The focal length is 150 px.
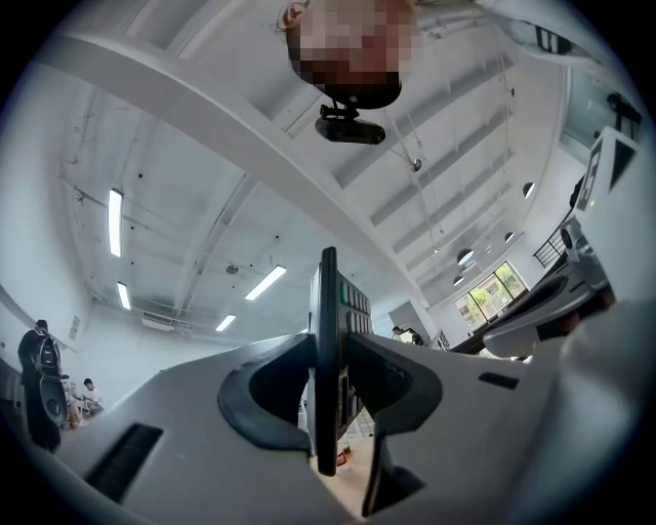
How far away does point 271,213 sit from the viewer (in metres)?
2.631

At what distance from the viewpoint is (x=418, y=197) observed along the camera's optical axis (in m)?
3.356

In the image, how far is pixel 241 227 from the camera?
2.633 meters

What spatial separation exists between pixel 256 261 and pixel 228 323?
205.7cm

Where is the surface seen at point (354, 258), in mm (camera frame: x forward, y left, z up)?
(4436, -776, 34)

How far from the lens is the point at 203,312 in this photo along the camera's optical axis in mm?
4242

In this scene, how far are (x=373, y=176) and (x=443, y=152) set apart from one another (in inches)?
76.04

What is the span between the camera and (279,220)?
110.47 inches

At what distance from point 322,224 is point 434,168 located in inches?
138.97

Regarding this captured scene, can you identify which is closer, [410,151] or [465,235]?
[410,151]

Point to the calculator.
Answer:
[326,298]

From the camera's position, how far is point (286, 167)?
2.818ft

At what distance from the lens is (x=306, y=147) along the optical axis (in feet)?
6.507

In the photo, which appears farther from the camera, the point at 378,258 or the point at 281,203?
the point at 281,203

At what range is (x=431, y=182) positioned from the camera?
9.513 feet

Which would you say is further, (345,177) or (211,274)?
(211,274)

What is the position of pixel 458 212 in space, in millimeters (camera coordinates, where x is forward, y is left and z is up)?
(4007, -4232, 1527)

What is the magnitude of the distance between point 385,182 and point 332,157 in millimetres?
1327
